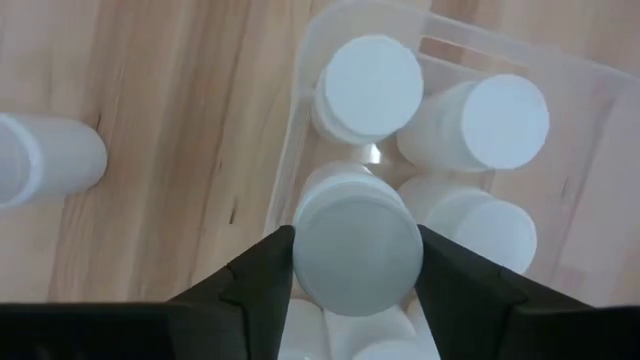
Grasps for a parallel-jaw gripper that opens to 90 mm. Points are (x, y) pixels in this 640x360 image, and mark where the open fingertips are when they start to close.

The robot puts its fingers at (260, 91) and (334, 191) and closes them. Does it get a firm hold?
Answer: No

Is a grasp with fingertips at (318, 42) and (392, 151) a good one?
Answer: Yes

